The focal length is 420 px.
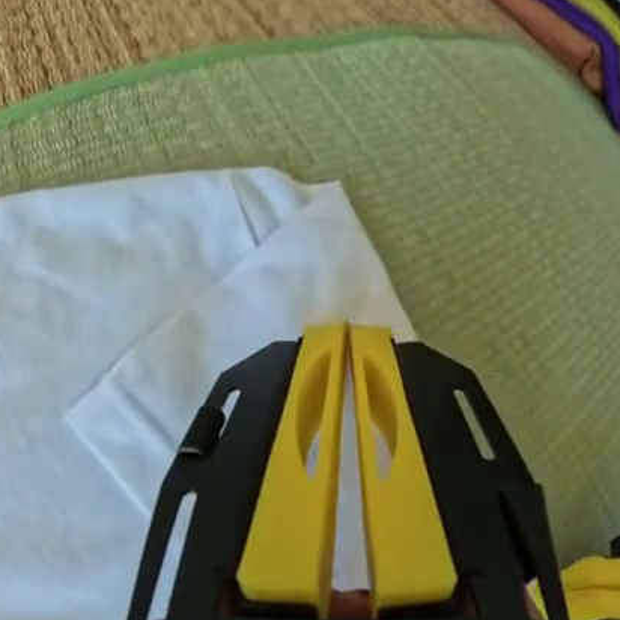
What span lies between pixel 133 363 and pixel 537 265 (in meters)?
0.242

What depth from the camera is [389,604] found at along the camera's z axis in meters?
0.056

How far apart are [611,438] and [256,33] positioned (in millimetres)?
361

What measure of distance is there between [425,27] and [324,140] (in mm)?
205

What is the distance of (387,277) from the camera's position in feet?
0.695

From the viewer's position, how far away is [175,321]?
0.579 feet

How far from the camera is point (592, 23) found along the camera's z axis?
0.344 metres

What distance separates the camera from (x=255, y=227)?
20.0 centimetres

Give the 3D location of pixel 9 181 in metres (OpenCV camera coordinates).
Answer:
(-0.151, -0.067, 0.182)

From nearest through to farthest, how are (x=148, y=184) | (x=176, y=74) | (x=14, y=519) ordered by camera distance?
(x=14, y=519) < (x=148, y=184) < (x=176, y=74)

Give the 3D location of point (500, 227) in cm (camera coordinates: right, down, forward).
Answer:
(12.1, -5.5, 25.5)

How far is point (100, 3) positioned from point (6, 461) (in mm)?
298

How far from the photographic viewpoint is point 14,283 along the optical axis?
6.39 inches

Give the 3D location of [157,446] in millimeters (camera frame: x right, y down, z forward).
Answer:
(-61, 52, 156)

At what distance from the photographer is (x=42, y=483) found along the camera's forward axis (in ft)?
0.456

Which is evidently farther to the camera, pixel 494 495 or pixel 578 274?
pixel 578 274

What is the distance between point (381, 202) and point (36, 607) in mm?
253

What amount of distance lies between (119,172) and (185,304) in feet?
0.267

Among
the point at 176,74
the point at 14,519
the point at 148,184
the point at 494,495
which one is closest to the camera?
the point at 494,495

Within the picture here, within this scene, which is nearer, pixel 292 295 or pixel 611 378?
pixel 292 295

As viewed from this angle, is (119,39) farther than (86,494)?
Yes

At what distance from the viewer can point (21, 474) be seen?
138 mm

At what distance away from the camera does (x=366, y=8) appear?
319 mm
